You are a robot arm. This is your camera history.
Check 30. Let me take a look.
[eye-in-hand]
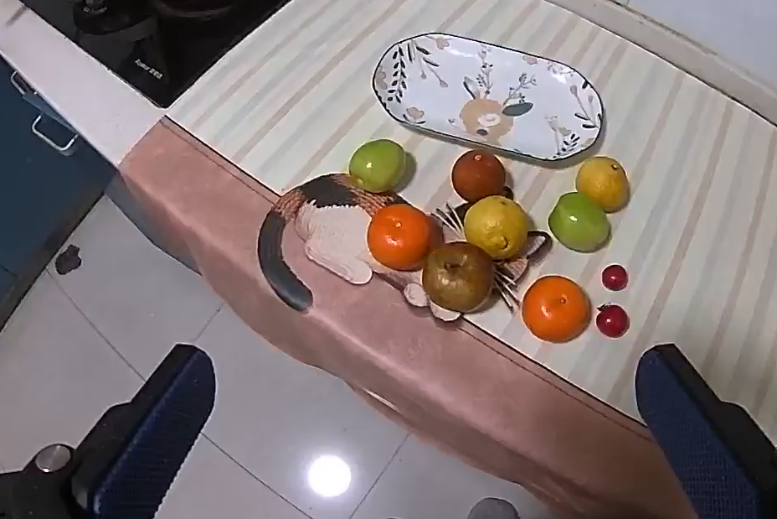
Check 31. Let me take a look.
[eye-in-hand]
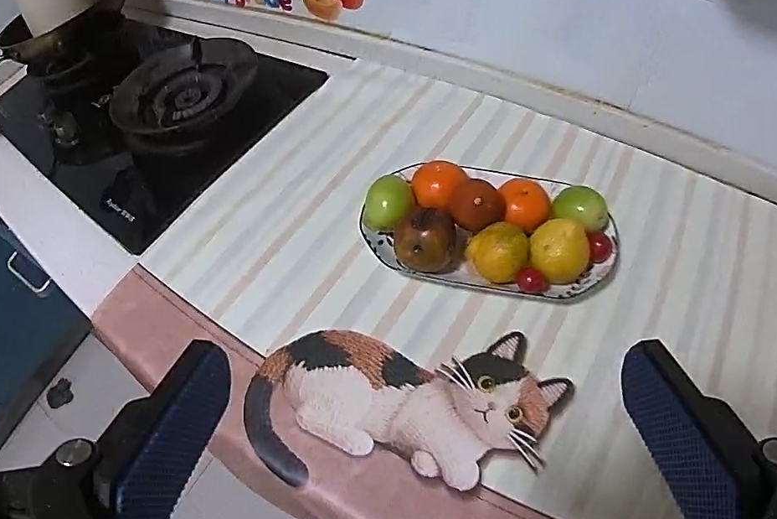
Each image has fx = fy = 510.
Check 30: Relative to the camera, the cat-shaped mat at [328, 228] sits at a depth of 53.4 cm.
